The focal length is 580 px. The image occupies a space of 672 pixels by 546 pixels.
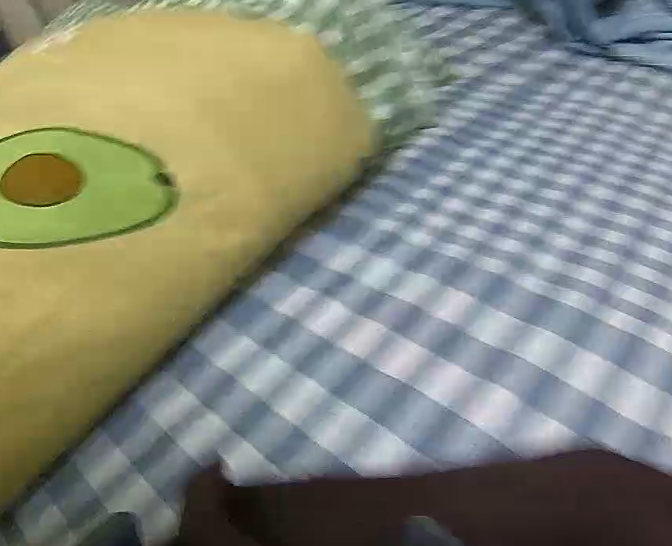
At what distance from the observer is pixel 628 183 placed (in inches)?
16.44

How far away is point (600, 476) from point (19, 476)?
0.971 ft

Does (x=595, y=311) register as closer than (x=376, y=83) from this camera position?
Yes

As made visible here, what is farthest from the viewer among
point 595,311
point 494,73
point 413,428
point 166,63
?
point 494,73

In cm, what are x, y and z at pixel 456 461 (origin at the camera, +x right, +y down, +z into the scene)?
(5.8, 8.6, 26.2)

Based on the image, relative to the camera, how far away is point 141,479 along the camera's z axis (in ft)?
0.94

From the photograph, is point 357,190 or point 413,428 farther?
point 357,190

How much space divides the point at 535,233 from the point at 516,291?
0.06 metres

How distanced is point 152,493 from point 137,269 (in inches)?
5.00

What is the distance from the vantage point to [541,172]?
1.470 ft

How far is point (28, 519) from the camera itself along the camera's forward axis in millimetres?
277

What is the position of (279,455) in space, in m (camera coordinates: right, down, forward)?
(-0.028, 0.092, 0.285)

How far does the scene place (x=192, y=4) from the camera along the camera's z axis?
0.45m

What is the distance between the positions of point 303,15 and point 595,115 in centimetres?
28.6

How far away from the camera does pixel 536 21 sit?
753mm

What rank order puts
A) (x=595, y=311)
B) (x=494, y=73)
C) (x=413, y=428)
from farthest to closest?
(x=494, y=73)
(x=595, y=311)
(x=413, y=428)

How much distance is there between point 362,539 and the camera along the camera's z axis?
0.22 m

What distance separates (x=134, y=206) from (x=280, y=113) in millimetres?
124

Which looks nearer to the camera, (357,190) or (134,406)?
(134,406)

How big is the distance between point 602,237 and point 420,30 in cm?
54.3

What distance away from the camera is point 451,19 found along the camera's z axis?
0.81 metres

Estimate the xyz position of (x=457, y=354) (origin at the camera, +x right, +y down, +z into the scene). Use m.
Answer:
(0.067, 0.043, 0.316)

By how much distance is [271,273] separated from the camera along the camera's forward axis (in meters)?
0.41
